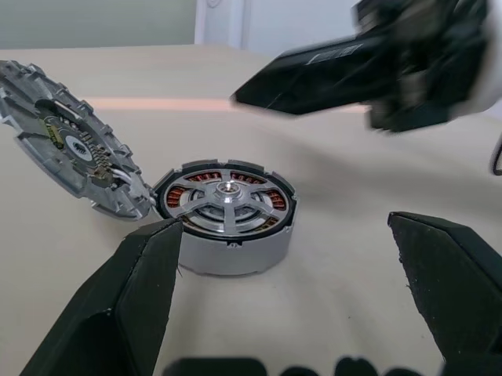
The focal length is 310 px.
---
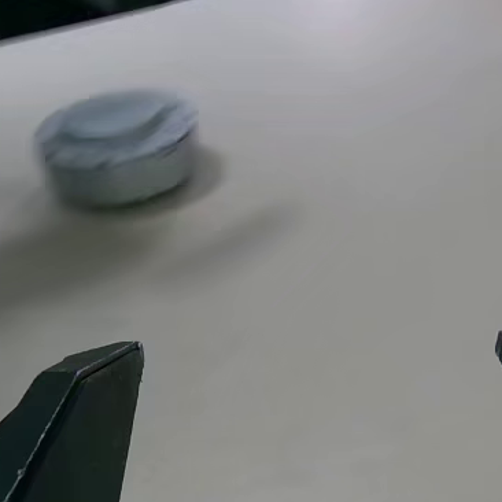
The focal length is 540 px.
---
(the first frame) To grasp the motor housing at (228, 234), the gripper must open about 68 millimeters.
